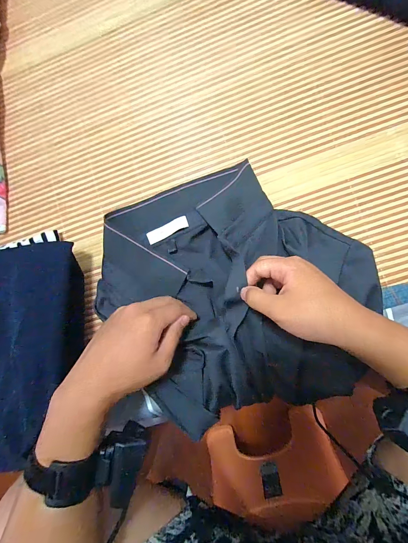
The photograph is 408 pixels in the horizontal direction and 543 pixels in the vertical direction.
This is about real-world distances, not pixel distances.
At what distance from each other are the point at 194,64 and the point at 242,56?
0.227 ft

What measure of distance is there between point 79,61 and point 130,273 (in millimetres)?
332

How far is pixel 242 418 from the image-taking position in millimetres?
790

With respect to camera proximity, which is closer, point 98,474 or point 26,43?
point 98,474

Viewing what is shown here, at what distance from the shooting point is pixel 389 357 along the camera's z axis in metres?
0.210

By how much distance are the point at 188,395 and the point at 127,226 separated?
0.232 meters

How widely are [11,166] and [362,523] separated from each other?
2.308 ft

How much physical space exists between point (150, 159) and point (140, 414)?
346mm

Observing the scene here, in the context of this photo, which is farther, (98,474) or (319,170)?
(319,170)

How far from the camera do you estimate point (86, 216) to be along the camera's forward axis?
372 millimetres

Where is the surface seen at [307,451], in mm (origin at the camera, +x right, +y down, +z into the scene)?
(232, 404, 589)

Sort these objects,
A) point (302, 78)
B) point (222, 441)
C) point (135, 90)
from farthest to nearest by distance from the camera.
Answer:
1. point (222, 441)
2. point (135, 90)
3. point (302, 78)

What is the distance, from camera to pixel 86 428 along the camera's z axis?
233mm

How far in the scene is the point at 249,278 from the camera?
28.1cm

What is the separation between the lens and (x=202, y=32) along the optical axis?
14.96 inches

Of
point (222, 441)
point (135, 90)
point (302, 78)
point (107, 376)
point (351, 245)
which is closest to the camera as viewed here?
point (107, 376)

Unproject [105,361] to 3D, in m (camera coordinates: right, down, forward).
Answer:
(-0.092, 0.085, 0.247)

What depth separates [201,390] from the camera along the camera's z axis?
12.82 inches

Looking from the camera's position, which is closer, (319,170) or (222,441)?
(319,170)

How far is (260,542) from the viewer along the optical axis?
392mm

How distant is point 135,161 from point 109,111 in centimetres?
9.4

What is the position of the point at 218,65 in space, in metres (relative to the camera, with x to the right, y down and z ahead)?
(0.021, -0.294, 0.375)

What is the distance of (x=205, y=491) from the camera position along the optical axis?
2.198 feet
